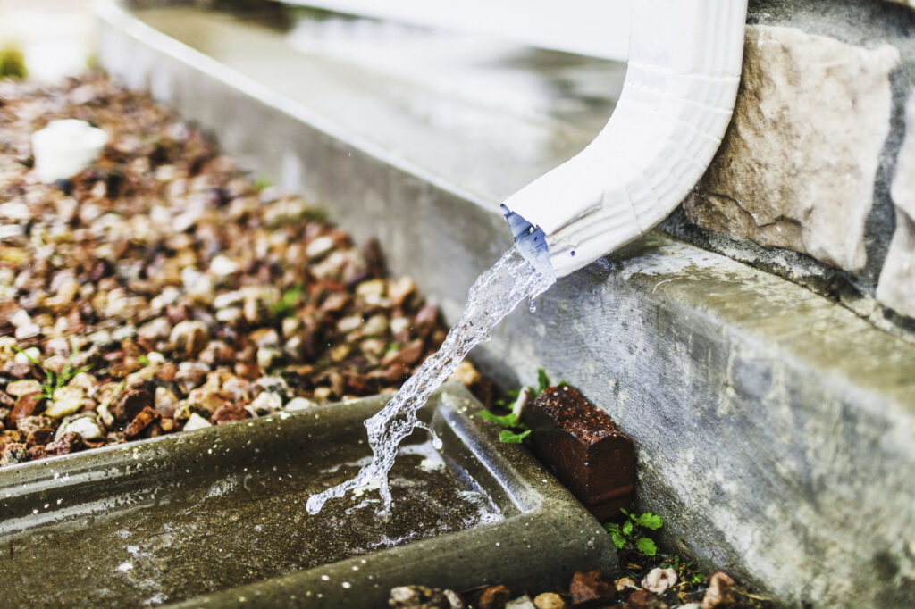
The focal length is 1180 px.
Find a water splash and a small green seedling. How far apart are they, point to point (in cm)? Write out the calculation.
Water splash: pixel (440, 369), depth: about 113.6 cm
Small green seedling: pixel (509, 419), depth: about 112.4 cm
Difference in the image plane: about 8.2 cm
Depth difference = 113.6 - 112.4 = 1.2 cm
Straight-line distance = sqrt(difference in the image plane^2 + depth difference^2) = sqrt(8.2^2 + 1.2^2) = 8.3 cm
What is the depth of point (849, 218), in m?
0.906
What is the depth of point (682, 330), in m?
0.953
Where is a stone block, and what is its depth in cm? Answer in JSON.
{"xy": [801, 146], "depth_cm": 93.9}
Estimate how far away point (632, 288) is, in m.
1.011
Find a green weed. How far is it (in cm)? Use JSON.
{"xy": [635, 532], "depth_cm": 102.9}
